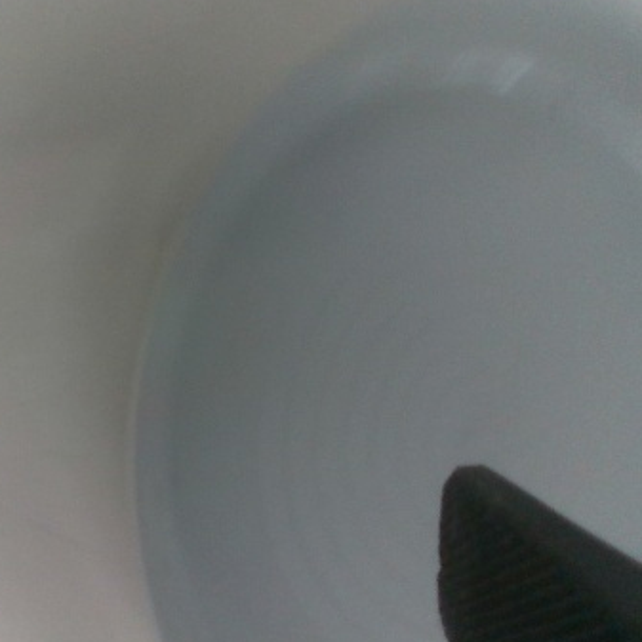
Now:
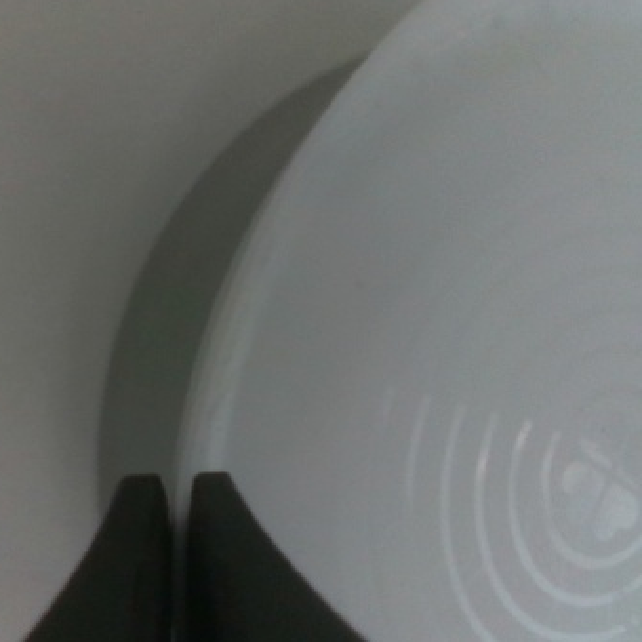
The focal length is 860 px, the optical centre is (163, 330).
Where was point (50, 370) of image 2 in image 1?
[110, 289]
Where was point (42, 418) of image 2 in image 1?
[93, 339]
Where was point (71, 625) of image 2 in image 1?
on the gripper
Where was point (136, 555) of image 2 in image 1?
on the gripper
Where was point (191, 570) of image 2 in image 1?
on the gripper
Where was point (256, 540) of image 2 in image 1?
on the gripper
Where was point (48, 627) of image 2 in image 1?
on the gripper
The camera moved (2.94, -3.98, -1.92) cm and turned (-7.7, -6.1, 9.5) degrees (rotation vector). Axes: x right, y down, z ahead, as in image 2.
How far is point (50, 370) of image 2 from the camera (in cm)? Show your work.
Match in image 1: (110, 289)
Lens distortion: small
Without the rotation = (110, 289) rotated by (7.7, 6.1, -9.5) degrees = (185, 174)
Disparity in y = 174 - 370 = -196 px
Pixels from centre = 174 - 330 = -156 px
Depth = (focal length × move down - pixels from centre × move ahead) / disparity = (860 × (-3.98) - (-156) × (-1.92)) / (-196) = (-3422.8 - 299.52) / (-196) = -3722.32 / (-196) = 19.0 cm
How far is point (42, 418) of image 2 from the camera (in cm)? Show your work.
Match in image 1: (93, 339)
Lens distortion: small
Without the rotation = (93, 339) rotated by (7.7, 6.1, -9.5) degrees = (177, 227)
Disparity in y = 227 - 418 = -191 px
Pixels from centre = 227 - 330 = -103 px
Depth = (focal length × move down - pixels from centre × move ahead) / disparity = (860 × (-3.98) - (-103) × (-1.92)) / (-191) = (-3422.8 - 197.76) / (-191) = -3620.56 / (-191) = 19.0 cm
